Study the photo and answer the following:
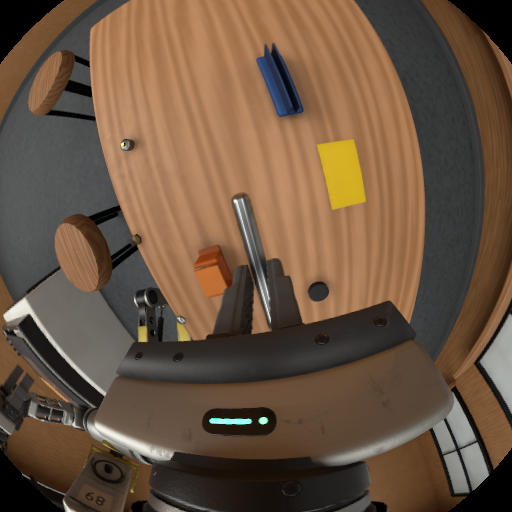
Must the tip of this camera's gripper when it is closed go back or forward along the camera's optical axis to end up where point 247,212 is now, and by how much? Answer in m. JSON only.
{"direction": "back", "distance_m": 0.023}

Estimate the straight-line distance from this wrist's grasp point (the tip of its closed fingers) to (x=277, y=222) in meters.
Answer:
0.23

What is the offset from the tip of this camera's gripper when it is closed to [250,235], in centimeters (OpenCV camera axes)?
(-0.7, -2.8, -1.7)

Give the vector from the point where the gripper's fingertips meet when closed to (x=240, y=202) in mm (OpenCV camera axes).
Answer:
(-14, -49, -26)

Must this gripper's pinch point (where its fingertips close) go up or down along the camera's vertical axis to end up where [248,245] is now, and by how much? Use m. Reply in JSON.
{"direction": "up", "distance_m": 0.021}

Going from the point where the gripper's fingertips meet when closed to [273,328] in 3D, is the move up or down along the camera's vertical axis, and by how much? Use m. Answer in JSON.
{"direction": "down", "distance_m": 0.019}

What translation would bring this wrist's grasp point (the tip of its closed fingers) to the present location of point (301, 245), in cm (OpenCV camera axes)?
(8.9, -3.5, 23.3)

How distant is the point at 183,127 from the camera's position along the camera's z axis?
28.9 cm

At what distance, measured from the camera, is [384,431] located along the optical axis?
22mm

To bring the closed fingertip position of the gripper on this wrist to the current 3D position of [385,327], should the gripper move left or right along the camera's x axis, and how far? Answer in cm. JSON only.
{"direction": "right", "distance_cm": 3.8}

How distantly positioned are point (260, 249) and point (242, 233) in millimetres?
18

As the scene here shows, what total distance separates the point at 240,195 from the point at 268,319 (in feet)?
0.36

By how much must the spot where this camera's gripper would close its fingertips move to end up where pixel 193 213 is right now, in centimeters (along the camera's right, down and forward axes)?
(-12.6, -9.7, 20.8)

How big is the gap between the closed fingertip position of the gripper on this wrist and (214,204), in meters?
0.24

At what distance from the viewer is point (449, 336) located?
1614 millimetres

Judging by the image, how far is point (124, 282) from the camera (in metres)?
1.30

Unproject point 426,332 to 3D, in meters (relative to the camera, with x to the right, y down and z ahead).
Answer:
(2.103, 0.944, 1.583)

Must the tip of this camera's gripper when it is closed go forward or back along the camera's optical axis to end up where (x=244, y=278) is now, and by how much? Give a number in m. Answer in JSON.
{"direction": "back", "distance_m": 0.023}

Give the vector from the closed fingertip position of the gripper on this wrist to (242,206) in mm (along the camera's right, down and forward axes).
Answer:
(-12, -47, -25)
